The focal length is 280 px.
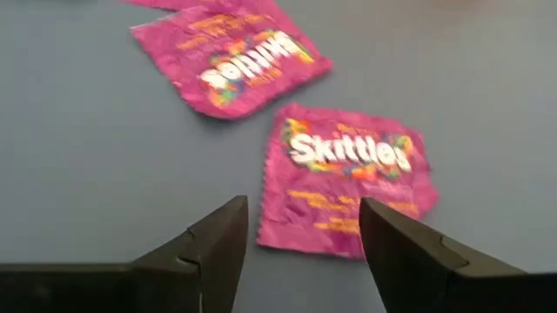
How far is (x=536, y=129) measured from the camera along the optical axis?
172 millimetres

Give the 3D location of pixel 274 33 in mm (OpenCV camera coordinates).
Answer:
(-3, -71, 162)

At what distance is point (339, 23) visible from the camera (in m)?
0.184

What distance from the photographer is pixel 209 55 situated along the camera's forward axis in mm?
147

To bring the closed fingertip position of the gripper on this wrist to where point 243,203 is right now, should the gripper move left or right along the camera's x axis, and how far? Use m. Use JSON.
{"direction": "left", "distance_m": 0.023}

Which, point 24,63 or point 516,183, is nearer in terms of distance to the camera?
point 24,63

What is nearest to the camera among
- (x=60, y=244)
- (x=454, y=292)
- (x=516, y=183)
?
(x=454, y=292)

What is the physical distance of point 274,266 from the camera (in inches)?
4.25

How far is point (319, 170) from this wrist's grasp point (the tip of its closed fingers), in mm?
23

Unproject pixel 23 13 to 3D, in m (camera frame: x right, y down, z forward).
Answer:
(-0.129, -0.072, 0.141)

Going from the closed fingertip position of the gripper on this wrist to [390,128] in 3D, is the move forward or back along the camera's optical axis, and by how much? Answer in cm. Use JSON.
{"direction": "forward", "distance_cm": 3.8}

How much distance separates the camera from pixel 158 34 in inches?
5.87

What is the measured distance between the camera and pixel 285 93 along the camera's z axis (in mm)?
147

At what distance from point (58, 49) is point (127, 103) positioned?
46 millimetres

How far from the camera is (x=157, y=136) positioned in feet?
0.405

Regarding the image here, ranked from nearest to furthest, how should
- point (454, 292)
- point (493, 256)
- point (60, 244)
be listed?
1. point (454, 292)
2. point (60, 244)
3. point (493, 256)

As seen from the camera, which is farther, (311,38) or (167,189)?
(311,38)

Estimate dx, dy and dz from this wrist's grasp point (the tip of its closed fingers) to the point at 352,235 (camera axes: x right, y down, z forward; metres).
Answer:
(0.019, 0.013, 0.007)

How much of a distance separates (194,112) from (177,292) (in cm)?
9.9

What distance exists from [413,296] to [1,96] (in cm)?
17.1

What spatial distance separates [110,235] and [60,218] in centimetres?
1.9

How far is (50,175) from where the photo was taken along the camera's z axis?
0.108 m

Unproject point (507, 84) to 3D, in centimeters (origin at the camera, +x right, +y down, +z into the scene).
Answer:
(15.2, -4.9, 18.8)

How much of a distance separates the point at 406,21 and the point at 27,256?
24.2 centimetres

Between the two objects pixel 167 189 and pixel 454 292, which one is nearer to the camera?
pixel 454 292

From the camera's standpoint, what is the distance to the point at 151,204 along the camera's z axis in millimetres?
110

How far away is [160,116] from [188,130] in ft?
0.048
